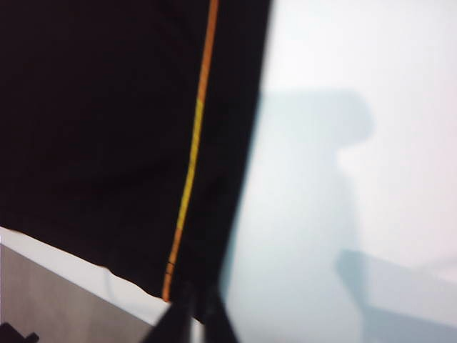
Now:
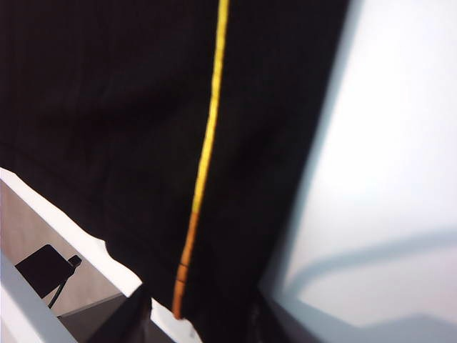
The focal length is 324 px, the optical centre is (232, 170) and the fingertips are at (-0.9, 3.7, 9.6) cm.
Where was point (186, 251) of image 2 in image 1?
[173, 254]
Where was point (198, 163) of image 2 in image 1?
[181, 199]
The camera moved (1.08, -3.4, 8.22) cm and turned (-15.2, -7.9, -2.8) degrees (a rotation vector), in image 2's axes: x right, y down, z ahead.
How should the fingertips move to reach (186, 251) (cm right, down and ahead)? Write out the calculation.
In image 1: (173, 254)
Lens distortion: small
Without the rotation = (173, 254) rotated by (15.2, 7.9, 2.8) degrees = (218, 164)
Parallax in y = 164 - 251 = -87 px
Pixels from centre = 164 - 170 = -6 px
Depth = (focal length * move down - pixels from centre * move ahead) / parallax = (324 * (-3.4) - (-6) * 8.22) / (-87) = (-1101.6 - (-49.32)) / (-87) = -1052.28 / (-87) = 12.1 cm
Right of the camera = (x - centre x) * depth / focal length = (186 - 232) * 12.1 / 324 = -1.7 cm
Down from the camera = (y - centre y) * depth / focal length = (251 - 170) * 12.1 / 324 = 3.0 cm
Offset = (right, down, depth) - fingertips = (-1.7, 3.0, 12.1) - (-0.9, 3.7, 9.6) = (-0.8, -0.7, 2.5) cm
Between the fingers? no
